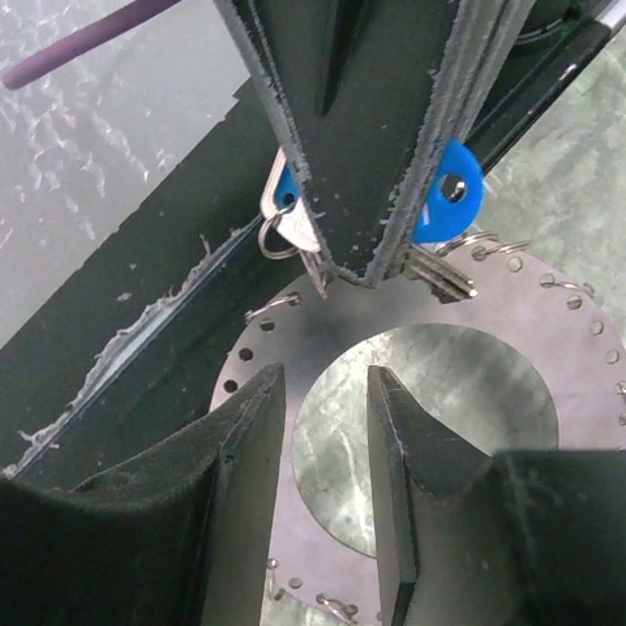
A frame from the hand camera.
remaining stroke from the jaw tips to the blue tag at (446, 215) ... 0.8 centimetres
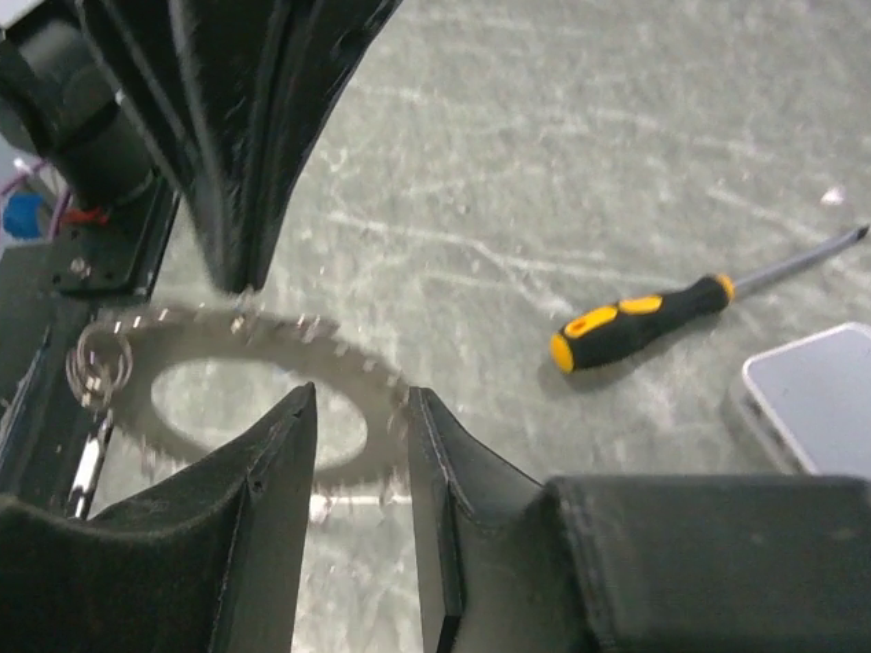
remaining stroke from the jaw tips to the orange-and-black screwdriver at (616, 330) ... 11.3 centimetres
